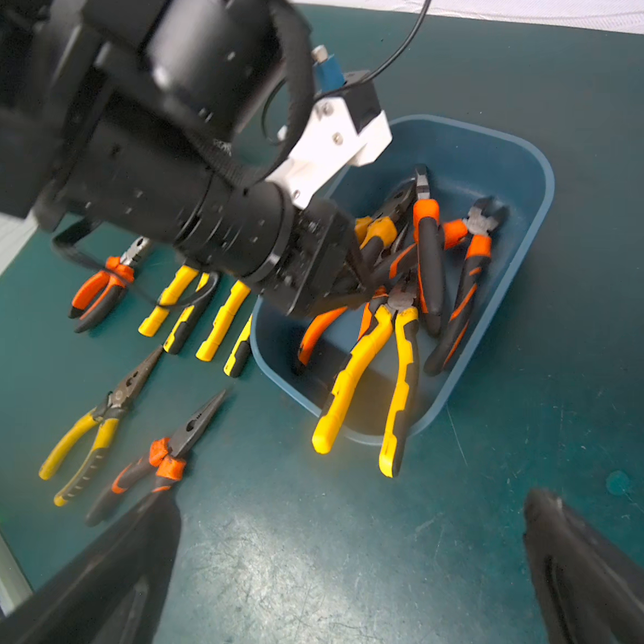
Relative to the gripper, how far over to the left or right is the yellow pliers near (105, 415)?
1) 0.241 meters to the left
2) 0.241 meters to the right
1) 0.241 meters to the left
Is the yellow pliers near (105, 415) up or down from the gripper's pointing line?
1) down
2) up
1) down
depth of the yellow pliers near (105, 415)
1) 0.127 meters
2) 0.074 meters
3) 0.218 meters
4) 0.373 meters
4) 0.373 meters
